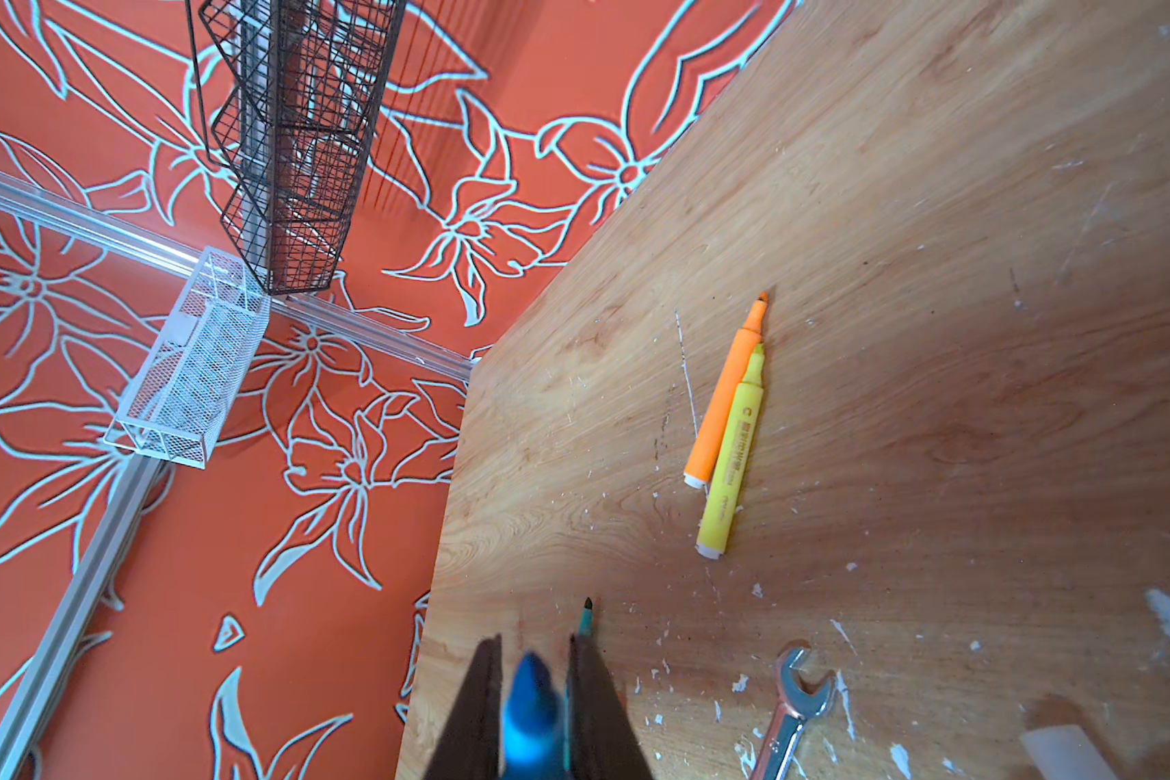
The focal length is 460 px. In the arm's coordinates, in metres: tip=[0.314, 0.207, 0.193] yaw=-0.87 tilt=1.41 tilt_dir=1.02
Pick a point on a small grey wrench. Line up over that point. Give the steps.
Small grey wrench: pixel (800, 705)
Going straight down, the gripper lands at: (988, 729)
Error right in the picture ~ -0.063 m
Error up in the picture ~ 0.017 m
Picture right, in the arm's axes = (cos(yaw), sin(yaw)) = (cos(-0.87), sin(-0.87)) = (0.645, -0.764)
Picture up, in the arm's axes = (-sin(yaw), cos(yaw)) = (0.764, 0.645)
Move = error right * picture right + error up * picture up = -0.063 * (0.645, -0.764) + 0.017 * (0.764, 0.645) = (-0.028, 0.059) m
New position = tip + move = (0.314, 0.207) + (-0.028, 0.059) = (0.286, 0.266) m
Distance to move = sqrt((-0.028)**2 + 0.059**2) = 0.065 m
Lined up before moving (within 0.02 m)? 0.065 >= 0.02, so no
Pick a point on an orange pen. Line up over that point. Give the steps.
Orange pen: pixel (705, 451)
Going straight down, the gripper lands at: (988, 729)
Error right in the picture ~ -0.066 m
Error up in the picture ~ 0.146 m
Picture right, in the arm's axes = (cos(yaw), sin(yaw)) = (cos(-0.87), sin(-0.87)) = (0.645, -0.764)
Picture up, in the arm's axes = (-sin(yaw), cos(yaw)) = (0.764, 0.645)
Move = error right * picture right + error up * picture up = -0.066 * (0.645, -0.764) + 0.146 * (0.764, 0.645) = (0.069, 0.145) m
New position = tip + move = (0.314, 0.207) + (0.069, 0.145) = (0.383, 0.352) m
Distance to move = sqrt(0.069**2 + 0.145**2) = 0.161 m
Lined up before moving (within 0.02 m)? 0.161 >= 0.02, so no
